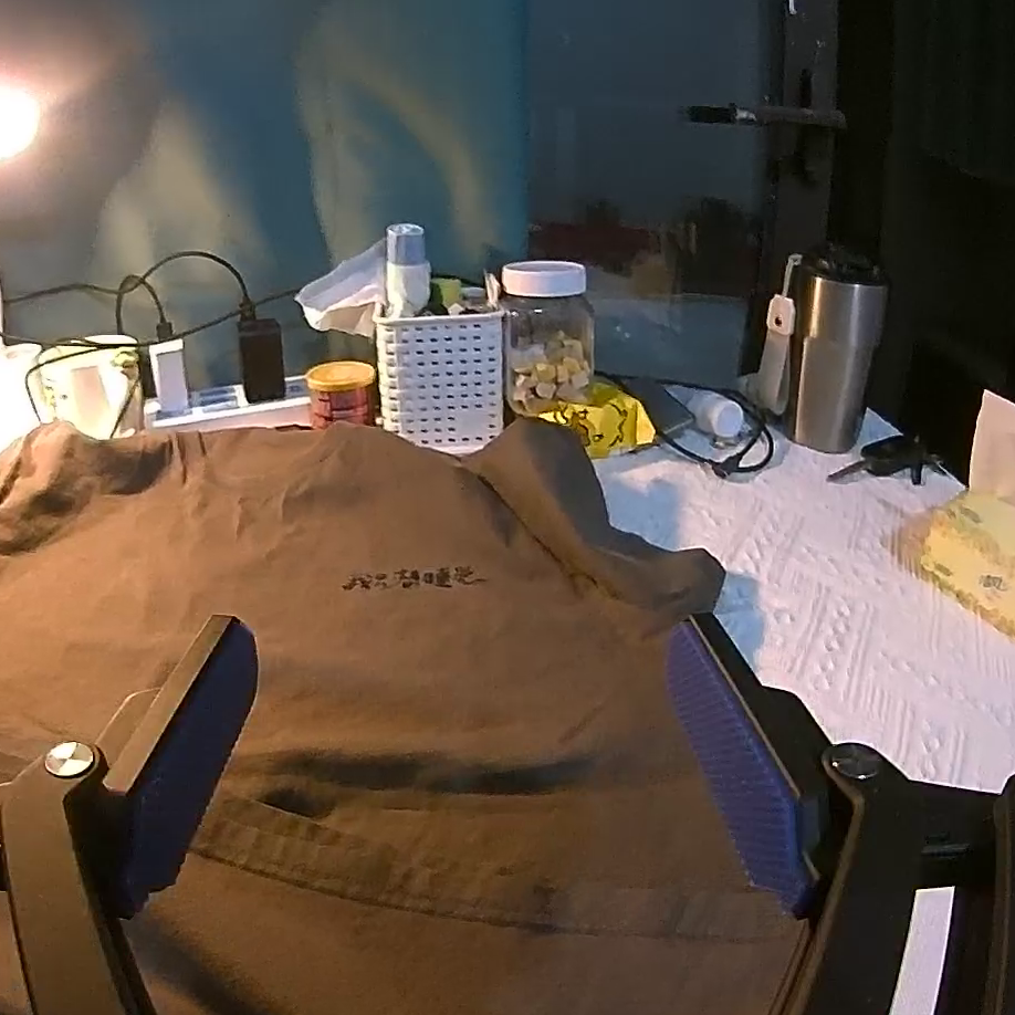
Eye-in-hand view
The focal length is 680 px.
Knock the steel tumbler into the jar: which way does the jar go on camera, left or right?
Left.
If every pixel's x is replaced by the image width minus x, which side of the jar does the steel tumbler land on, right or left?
Left.
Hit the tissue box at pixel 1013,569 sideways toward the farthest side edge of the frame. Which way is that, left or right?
Left.
